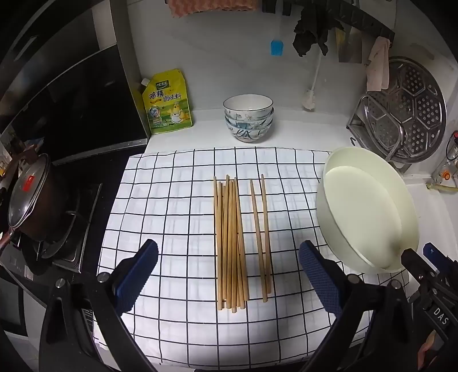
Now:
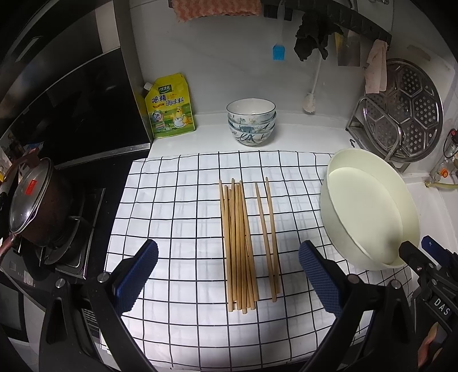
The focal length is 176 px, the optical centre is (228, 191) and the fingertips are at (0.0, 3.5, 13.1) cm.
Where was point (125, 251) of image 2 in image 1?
[119, 246]
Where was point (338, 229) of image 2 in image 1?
[333, 230]
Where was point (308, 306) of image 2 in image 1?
[299, 308]
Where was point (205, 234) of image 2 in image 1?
[198, 231]
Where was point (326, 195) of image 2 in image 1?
[322, 194]
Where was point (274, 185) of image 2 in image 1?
[269, 182]
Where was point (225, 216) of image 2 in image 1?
[218, 213]
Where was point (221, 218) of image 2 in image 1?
[214, 215]
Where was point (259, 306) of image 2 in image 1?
[249, 306]
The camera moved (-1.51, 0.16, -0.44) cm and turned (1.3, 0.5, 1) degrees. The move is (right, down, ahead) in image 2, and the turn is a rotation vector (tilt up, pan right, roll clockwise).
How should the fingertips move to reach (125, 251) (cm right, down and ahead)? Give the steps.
Same point in image 1: (119, 246)
Lens distortion: too large to triangulate
Depth by eye ~ 27.3 cm
Right of the camera ~ -19.2 cm
Down from the camera ~ 11.2 cm
Offset = (right, down, depth) - fingertips = (-19.2, 11.2, 27.3) - (0.0, 3.5, 13.1) = (-19.2, 7.7, 14.2) cm
Between the fingers? no
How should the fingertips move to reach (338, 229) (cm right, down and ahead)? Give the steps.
Same point in image 1: (333, 230)
Lens distortion: too large to triangulate
Depth by eye ~ 24.2 cm
Right of the camera ~ 17.9 cm
Down from the camera ~ 6.2 cm
Offset = (right, down, depth) - fingertips = (17.9, 6.2, 24.2) - (0.0, 3.5, 13.1) = (17.9, 2.7, 11.1) cm
Between the fingers? no
